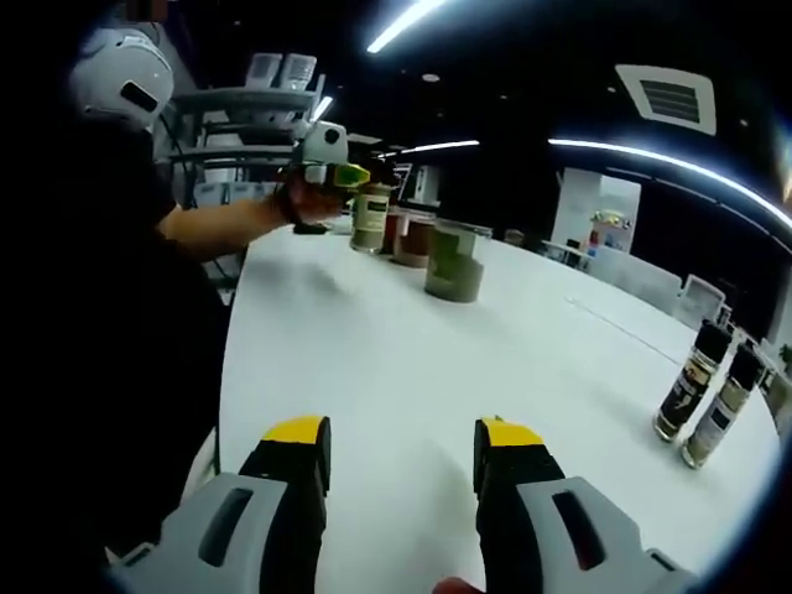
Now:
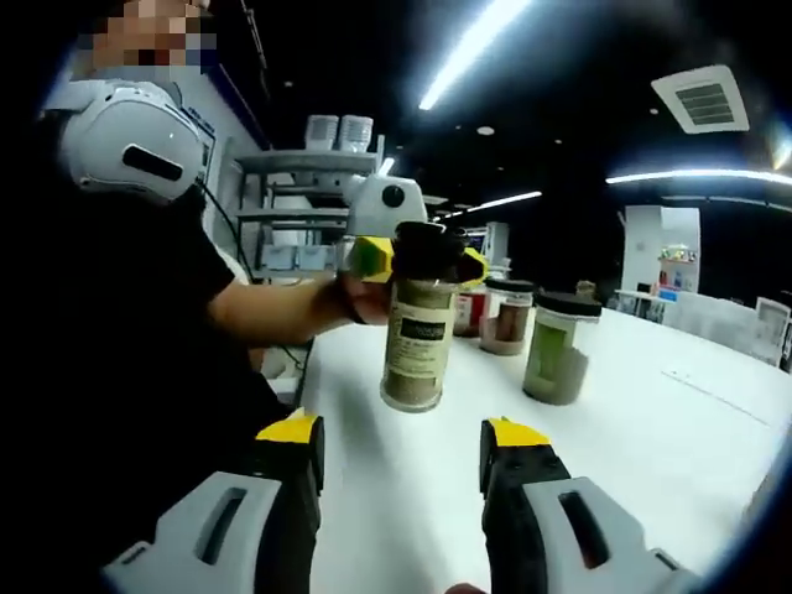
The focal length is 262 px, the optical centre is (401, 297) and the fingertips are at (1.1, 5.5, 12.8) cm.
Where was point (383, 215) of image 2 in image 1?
[324, 149]
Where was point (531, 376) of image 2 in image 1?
[430, 276]
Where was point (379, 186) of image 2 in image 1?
[323, 128]
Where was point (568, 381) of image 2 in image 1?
[465, 282]
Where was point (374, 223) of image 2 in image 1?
[318, 153]
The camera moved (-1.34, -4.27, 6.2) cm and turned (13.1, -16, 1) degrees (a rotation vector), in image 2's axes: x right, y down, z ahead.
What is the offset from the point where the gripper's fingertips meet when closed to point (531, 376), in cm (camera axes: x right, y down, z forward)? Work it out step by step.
In image 1: (430, 276)
Lens distortion: too large to triangulate
Depth by eye: about 27.3 cm
Right of the camera: about 15.4 cm
Down from the camera: about 9.3 cm
From the fingertips = (right, down, depth) - fingertips = (15.4, 9.3, 27.3) - (1.1, 5.5, 12.8) = (14.3, 3.8, 14.5) cm
Between the fingers? no
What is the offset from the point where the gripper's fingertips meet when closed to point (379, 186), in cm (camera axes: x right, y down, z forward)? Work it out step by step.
In image 1: (323, 128)
Lens distortion: too large to triangulate
Depth by eye: about 23.8 cm
Right of the camera: about -2.1 cm
Down from the camera: about -10.9 cm
From the fingertips = (right, down, depth) - fingertips = (-2.1, -10.9, 23.8) - (1.1, 5.5, 12.8) = (-3.2, -16.4, 11.0) cm
Between the fingers? no
